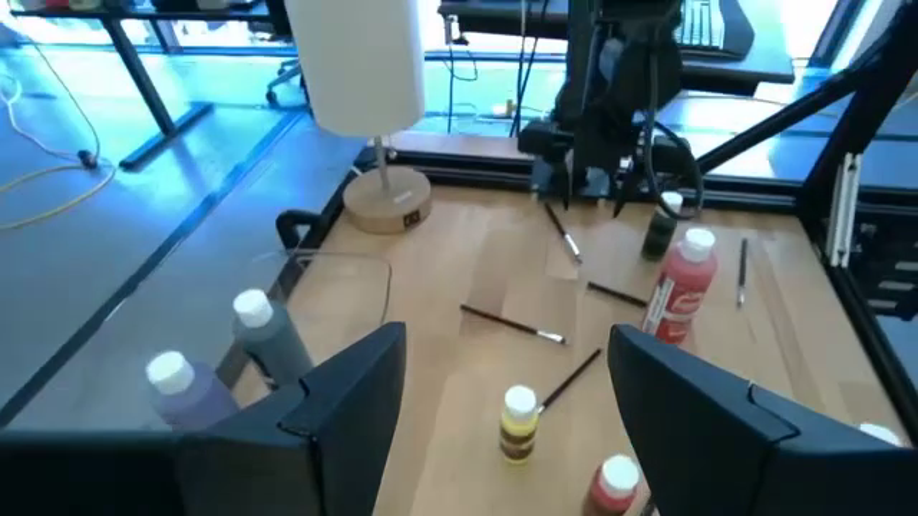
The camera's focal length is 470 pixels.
- If the arm was aimed at the red bottle @ (x=690, y=265) but stopped at the cap @ (x=169, y=371), on which side of its target did it miss, left or right?
- left
- Should the gripper head left in the camera's view if it wants to get sideways closer to the cap @ (x=169, y=371)?
- yes
- If y increases upward from the bottom of the image, is the y of the lilac bottle @ (x=192, y=399) minus the y of the red bottle @ (x=690, y=265) negative or positive?
- negative
- Pulling the red bottle @ (x=690, y=265) to centre it in the picture: is the leading edge its left or right side?
- left
- If you edit the photo so the yellow bottle @ (x=521, y=410) and the lilac bottle @ (x=192, y=399) trade places, would the lilac bottle @ (x=192, y=399) then be on the right or left of the yellow bottle @ (x=521, y=410)?
- right
- Would the claim 'the lilac bottle @ (x=192, y=399) sits to the left of the yellow bottle @ (x=521, y=410) from the camera's view' be accurate?
- yes
